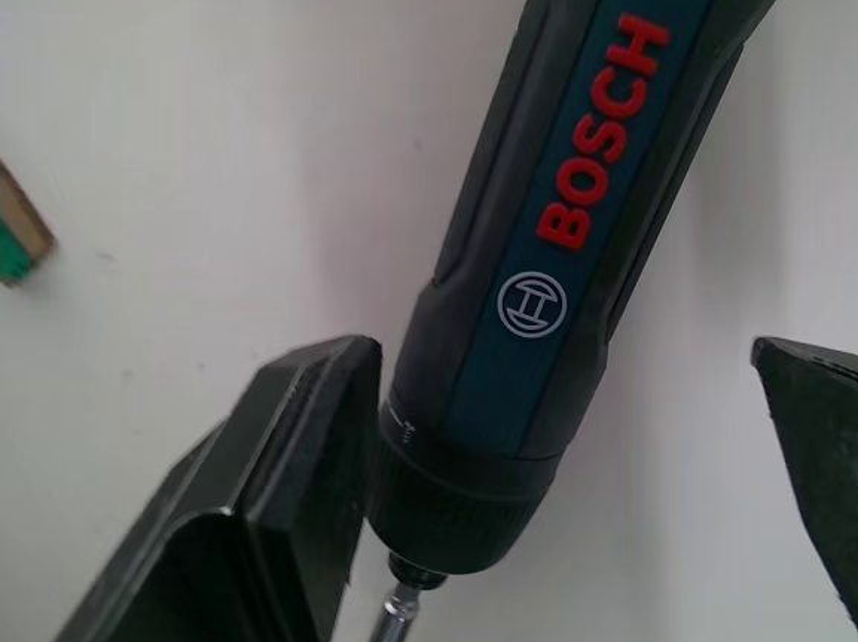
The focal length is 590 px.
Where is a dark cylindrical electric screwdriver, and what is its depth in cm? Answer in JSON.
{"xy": [586, 216], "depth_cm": 9.4}
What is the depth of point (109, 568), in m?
0.056
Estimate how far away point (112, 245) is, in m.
0.145
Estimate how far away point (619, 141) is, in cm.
9.1
